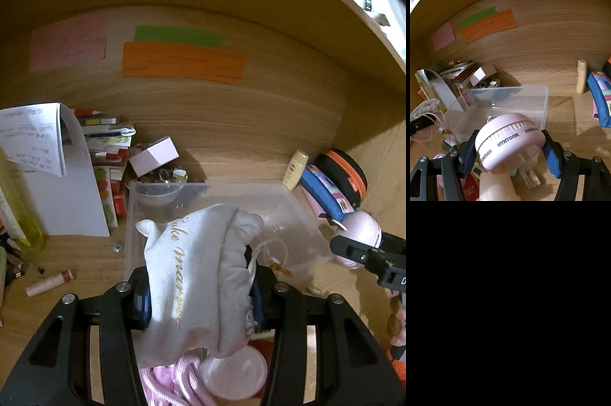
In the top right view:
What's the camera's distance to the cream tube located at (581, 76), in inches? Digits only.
9.8

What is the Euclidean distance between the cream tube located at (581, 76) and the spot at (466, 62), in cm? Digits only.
38.3

